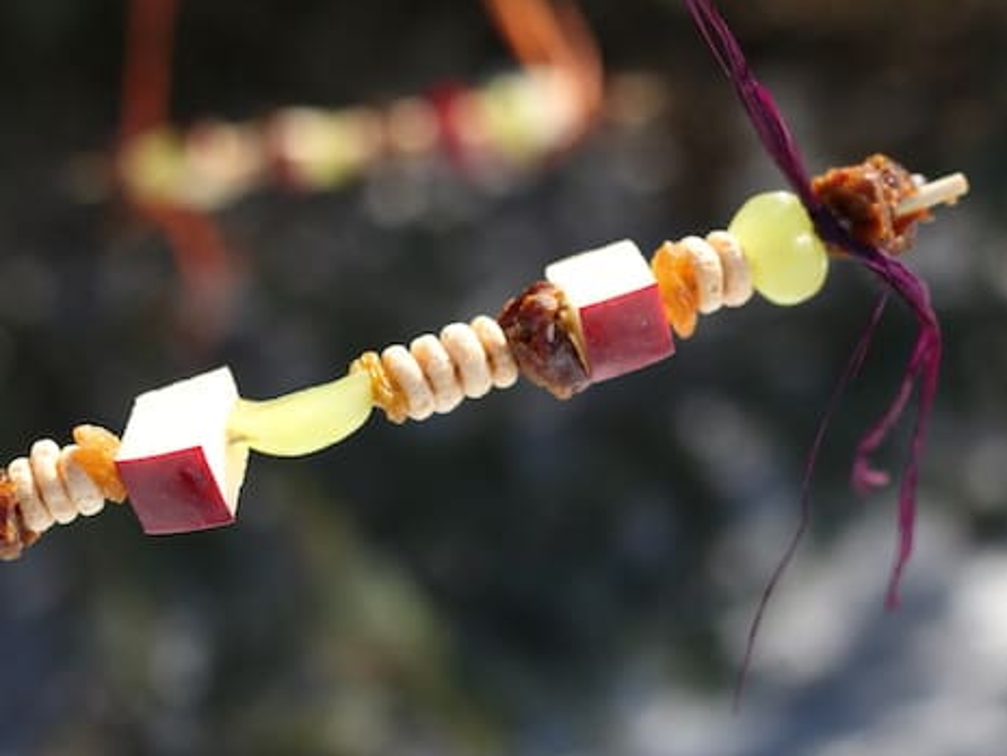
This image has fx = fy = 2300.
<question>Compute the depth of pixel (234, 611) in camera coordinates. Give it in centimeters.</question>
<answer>65.9 cm</answer>
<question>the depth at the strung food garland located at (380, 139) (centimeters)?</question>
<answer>71.2 cm</answer>
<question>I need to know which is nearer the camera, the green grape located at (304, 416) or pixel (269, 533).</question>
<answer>the green grape located at (304, 416)</answer>
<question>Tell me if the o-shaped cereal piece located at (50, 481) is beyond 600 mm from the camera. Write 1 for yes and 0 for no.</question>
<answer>0</answer>
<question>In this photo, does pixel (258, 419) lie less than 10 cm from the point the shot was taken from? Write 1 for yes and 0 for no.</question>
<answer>0</answer>
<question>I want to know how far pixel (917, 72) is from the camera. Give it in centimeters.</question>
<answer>87.9 cm</answer>
